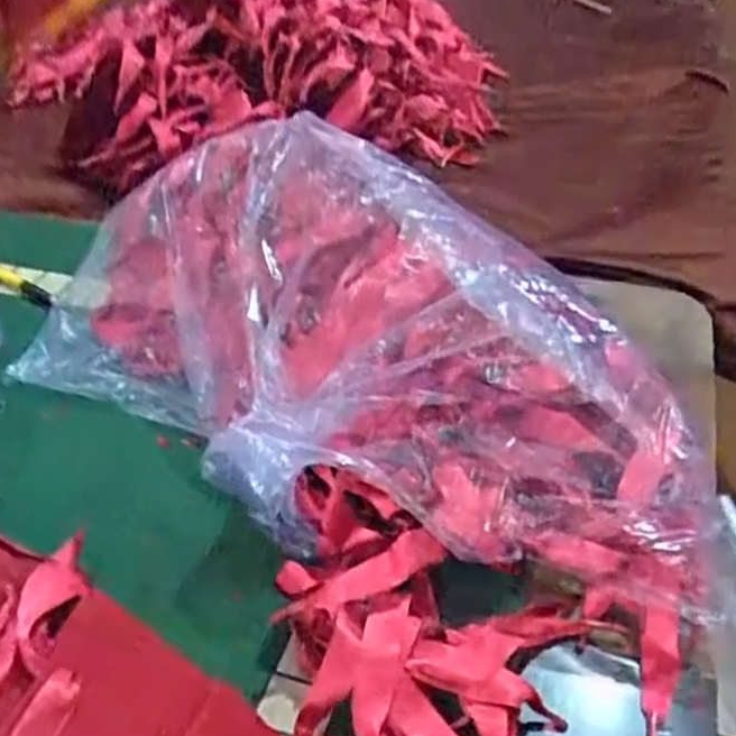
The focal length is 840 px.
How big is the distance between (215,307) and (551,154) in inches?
22.52

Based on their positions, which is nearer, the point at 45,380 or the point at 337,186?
the point at 337,186

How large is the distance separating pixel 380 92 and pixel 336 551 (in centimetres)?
61.5

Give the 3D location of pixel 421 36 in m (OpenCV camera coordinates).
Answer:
(0.065, -0.402, 1.042)

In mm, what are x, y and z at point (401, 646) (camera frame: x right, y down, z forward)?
(17, 145, 435)

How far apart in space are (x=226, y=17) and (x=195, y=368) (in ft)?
1.95

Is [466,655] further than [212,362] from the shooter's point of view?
No

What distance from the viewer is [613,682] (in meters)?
0.45

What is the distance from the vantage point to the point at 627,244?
3.886 feet

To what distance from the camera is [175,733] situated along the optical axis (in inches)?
15.53

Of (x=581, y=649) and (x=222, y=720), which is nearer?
(x=222, y=720)

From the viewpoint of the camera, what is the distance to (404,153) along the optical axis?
3.127 ft

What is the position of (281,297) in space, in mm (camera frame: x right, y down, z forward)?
(-56, -45, 552)

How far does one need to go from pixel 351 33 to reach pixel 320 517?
65.1 centimetres

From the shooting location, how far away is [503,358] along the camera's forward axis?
500 millimetres

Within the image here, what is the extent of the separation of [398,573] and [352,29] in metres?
0.71

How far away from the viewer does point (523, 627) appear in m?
0.45

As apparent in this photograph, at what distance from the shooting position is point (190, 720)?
0.40m

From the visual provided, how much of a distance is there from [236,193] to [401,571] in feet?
0.97

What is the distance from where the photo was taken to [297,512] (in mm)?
499

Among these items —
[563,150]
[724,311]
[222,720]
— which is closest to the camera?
[222,720]

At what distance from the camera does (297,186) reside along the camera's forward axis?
570mm

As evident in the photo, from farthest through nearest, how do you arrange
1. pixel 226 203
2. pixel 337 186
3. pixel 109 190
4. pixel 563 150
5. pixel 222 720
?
pixel 563 150 > pixel 109 190 > pixel 226 203 > pixel 337 186 > pixel 222 720
